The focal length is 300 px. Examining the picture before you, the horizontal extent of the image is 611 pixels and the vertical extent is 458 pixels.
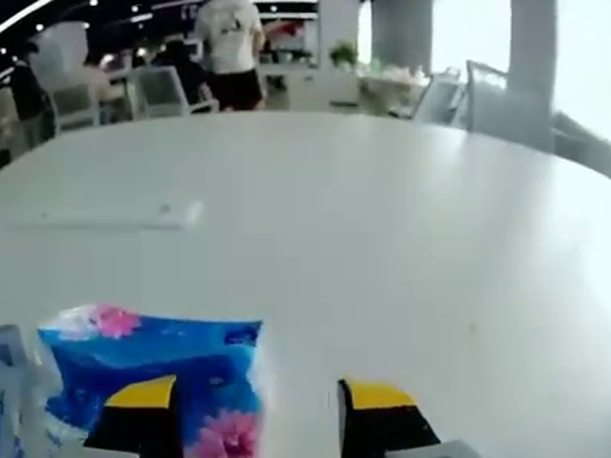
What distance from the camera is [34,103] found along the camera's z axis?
6.376 feet

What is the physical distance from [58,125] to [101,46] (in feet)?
3.505

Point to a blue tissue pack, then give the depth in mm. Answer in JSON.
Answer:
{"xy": [215, 373], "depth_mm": 120}

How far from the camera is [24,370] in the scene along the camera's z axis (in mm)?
116

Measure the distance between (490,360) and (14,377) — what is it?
321 millimetres

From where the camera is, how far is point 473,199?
38.0 centimetres

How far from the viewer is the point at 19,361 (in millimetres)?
114

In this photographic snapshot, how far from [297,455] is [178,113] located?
2280mm

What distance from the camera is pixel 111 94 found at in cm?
241.0

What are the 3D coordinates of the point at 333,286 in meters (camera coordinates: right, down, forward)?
(0.021, 0.043, 0.224)

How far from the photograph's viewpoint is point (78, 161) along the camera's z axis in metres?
0.485

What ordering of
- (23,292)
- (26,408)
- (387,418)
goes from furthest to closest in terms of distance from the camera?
(23,292), (26,408), (387,418)

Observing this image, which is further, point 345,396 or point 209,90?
point 209,90

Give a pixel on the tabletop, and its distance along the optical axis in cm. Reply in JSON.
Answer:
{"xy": [438, 256], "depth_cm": 26.3}

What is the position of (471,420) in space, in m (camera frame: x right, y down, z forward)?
(0.103, 0.107, 0.131)

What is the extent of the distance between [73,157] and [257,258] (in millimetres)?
576

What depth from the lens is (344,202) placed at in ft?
1.111

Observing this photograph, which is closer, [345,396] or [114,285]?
[345,396]

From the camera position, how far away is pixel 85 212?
0.998 feet
